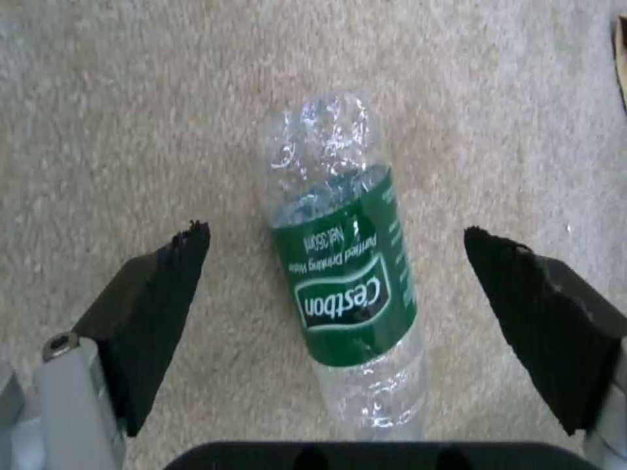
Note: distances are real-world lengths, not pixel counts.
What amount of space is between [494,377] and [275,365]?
0.681 ft

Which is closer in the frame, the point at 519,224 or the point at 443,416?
the point at 443,416

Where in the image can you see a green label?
(347, 274)

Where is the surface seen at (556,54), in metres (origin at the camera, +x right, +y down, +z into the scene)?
(0.247, -0.138, 0.319)

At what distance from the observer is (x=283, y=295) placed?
0.177 m

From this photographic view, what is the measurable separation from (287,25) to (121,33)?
80 mm

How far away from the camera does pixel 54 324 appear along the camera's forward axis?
0.126 meters

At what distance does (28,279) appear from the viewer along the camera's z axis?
0.398 feet

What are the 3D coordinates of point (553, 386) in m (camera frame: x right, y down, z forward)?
(0.064, 0.030, 0.084)

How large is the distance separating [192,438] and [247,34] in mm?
154

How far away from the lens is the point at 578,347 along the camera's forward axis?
0.076 meters

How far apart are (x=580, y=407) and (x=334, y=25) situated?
17.5 centimetres

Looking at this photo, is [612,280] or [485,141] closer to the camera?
[485,141]

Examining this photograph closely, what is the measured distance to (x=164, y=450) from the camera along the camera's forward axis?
0.147 m

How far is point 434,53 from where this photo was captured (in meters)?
0.229

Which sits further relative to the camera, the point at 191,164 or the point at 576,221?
the point at 576,221

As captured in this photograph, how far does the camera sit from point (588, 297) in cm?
8.0

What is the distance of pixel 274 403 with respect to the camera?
0.175m
